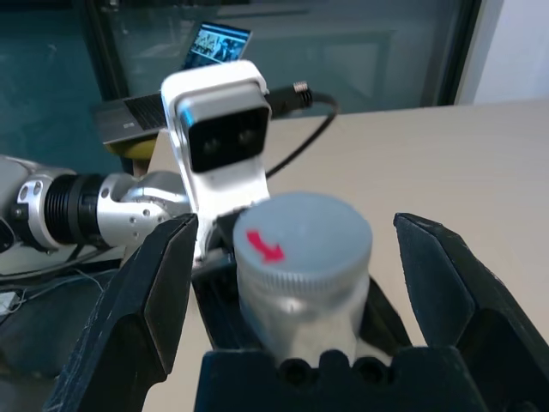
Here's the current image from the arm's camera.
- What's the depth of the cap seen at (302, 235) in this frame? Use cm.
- ~13 centimetres.
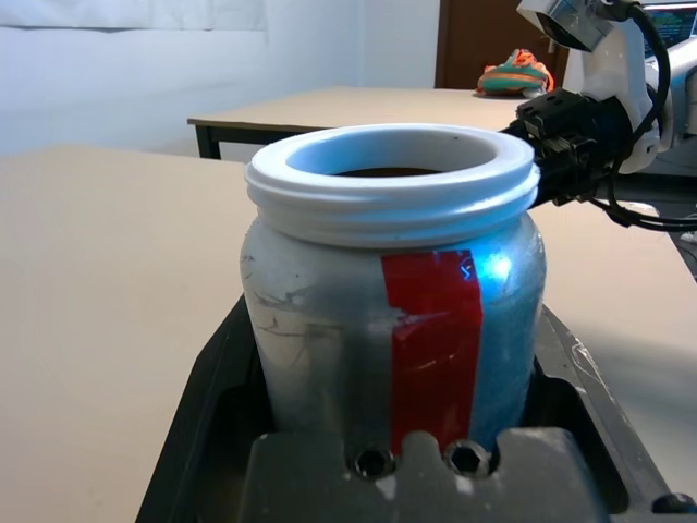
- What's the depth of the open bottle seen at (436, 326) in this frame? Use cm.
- ~6 centimetres.
